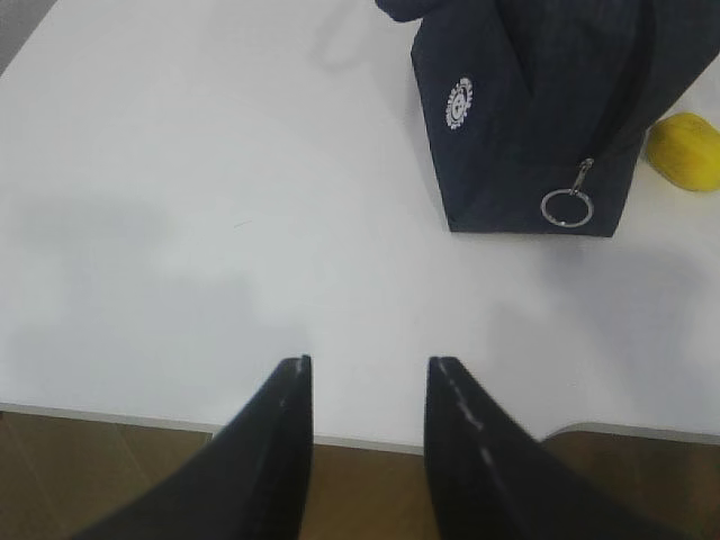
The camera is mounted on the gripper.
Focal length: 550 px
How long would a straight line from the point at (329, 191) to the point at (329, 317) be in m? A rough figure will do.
0.10

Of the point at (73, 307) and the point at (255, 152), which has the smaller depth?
point at (73, 307)

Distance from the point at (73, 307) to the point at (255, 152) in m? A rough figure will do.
0.16

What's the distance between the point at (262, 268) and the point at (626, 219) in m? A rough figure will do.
0.25

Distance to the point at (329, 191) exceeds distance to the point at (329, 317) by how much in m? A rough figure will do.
0.06

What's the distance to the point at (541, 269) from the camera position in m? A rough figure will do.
0.36

